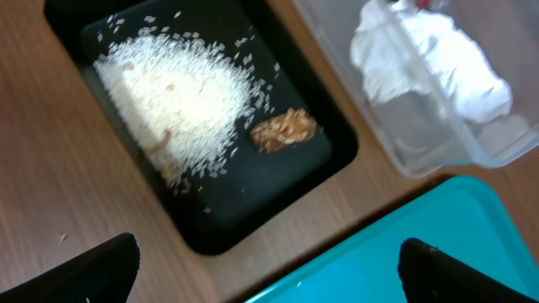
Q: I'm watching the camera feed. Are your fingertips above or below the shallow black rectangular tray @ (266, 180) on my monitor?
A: below
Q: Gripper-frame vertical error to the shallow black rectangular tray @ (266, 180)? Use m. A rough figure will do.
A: 0.08 meters down
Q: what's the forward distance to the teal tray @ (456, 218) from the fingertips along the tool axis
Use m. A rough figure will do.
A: 0.18 meters
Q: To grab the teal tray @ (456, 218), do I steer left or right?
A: right
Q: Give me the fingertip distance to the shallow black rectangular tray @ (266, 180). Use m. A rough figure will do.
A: 0.18 meters
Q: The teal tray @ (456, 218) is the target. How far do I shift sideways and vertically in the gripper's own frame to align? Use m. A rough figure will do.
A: 0.21 meters right, 0.13 meters down
